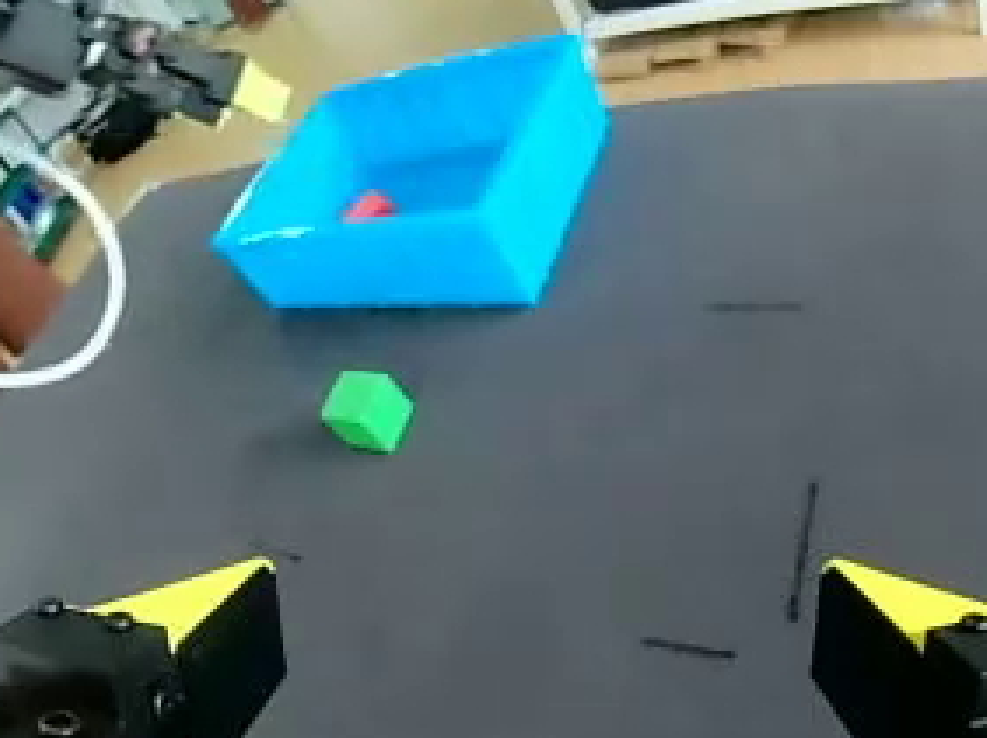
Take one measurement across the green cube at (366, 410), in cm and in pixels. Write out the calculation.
Actual size ≈ 4.4 cm
Edge pixels: (331, 392), (406, 430)
Apparent size = √((406 - 331)² + (430 - 392)²) = 84 px
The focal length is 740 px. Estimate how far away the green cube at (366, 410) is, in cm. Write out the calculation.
Distance = focal length · actual size / apparent size = 740 · 4.4 / 84 = 38.8 cm
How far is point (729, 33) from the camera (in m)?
1.813
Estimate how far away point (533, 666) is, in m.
0.271
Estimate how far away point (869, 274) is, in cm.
33.3
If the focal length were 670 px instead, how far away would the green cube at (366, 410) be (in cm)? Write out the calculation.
Distance = focal length · actual size / apparent size = 670 · 4.4 / 84 = 35.1 cm
